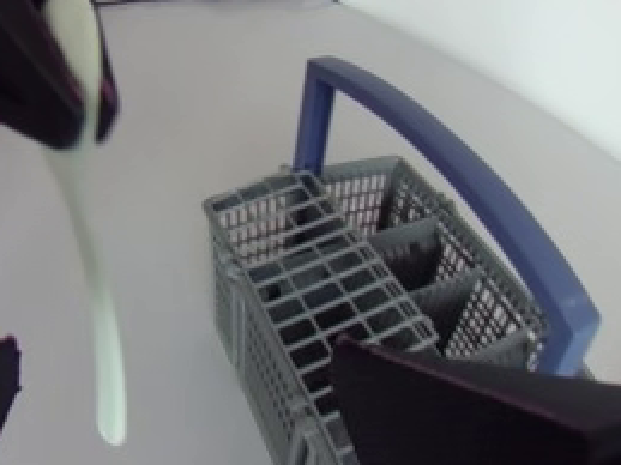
From the viewpoint of this photo, the spot at (x=480, y=39) is 776mm away.
Between the spot at (x=171, y=435) and the spot at (x=502, y=51), the object deeper in the scene is the spot at (x=502, y=51).
The camera sees the spot at (x=274, y=8) at a depth of 942mm.
The actual distance between the spot at (x=480, y=39) and the spot at (x=161, y=358) is close to 666mm.
The camera's distance to the spot at (x=161, y=358) is greater than its distance to the spot at (x=58, y=437) by 60mm.
